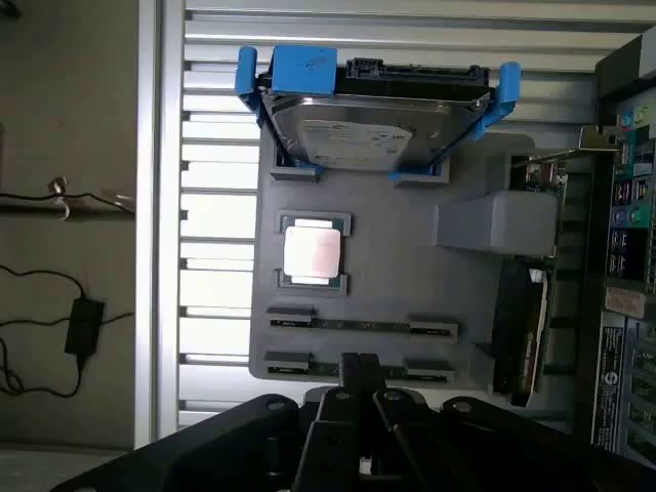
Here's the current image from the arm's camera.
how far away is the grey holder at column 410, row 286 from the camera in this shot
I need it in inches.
12.6 inches.

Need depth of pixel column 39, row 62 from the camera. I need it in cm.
117.8 centimetres.

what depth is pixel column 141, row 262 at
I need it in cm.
33.1 centimetres.

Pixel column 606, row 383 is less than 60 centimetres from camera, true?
Yep.

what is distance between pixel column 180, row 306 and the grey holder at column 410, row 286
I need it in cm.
19.0 centimetres.

